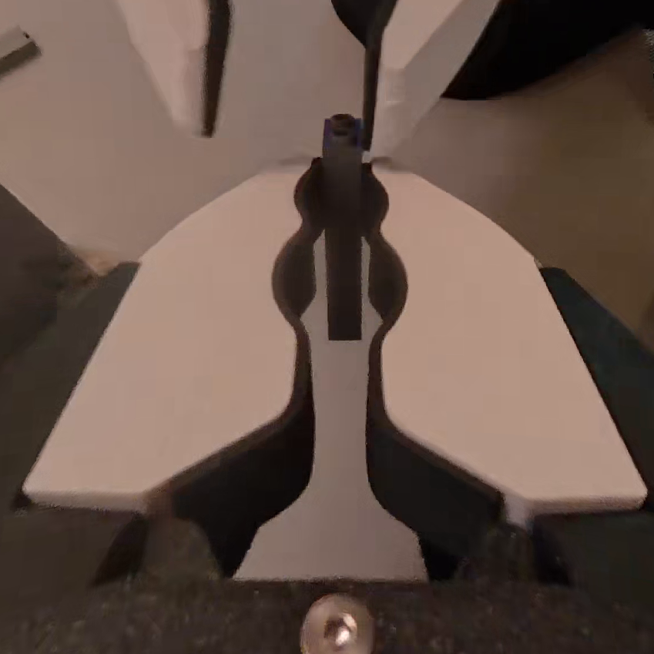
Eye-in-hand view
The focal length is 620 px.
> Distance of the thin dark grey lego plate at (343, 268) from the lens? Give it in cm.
13.2 centimetres
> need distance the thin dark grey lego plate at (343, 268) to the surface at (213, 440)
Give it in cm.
6.7 centimetres
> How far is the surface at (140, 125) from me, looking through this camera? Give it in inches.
10.6 inches
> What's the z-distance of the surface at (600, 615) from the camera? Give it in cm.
5.6 centimetres
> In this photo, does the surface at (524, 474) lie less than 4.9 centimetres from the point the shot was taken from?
nope
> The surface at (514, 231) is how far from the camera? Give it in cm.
22.7 centimetres
